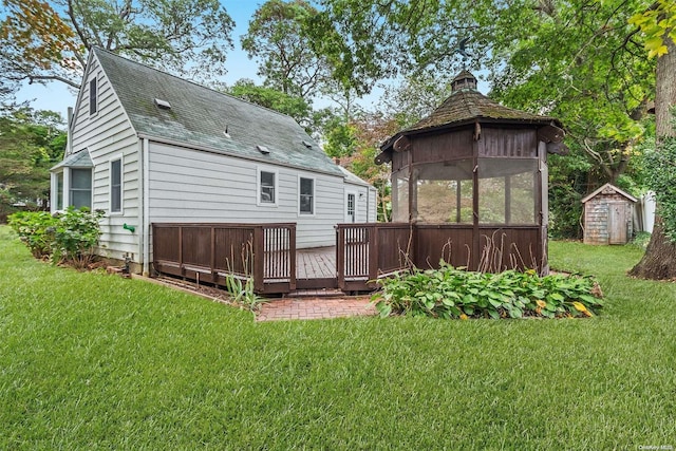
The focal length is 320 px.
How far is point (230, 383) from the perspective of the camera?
2.44 m

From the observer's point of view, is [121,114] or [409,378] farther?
[121,114]

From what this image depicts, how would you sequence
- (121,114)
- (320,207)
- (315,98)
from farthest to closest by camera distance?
(315,98)
(320,207)
(121,114)

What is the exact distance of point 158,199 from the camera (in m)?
6.64

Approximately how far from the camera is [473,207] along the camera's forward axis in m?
5.32

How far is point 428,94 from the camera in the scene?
1647cm

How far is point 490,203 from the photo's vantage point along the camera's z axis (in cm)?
538

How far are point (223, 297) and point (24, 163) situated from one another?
24317 mm

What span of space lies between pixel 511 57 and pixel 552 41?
0.95 meters

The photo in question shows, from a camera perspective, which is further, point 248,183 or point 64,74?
point 64,74

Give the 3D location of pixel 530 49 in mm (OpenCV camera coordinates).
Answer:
(4817, -4408, 7914)

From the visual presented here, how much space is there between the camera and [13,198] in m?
20.7

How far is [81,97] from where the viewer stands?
336 inches

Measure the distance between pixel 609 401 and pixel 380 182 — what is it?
18989 millimetres

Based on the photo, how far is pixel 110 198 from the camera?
735 cm

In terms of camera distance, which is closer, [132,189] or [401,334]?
[401,334]

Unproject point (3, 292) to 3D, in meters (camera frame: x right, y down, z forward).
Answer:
(-5.03, 1.00, 4.77)

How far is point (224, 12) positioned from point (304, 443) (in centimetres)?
2113

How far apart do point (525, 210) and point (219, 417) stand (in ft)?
17.5

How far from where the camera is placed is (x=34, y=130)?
22.8 meters

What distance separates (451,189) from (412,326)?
118 inches

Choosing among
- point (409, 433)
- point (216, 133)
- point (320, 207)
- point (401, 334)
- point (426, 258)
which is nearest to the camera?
point (409, 433)

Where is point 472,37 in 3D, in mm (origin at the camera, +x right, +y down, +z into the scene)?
(3495, -4879, 8219)
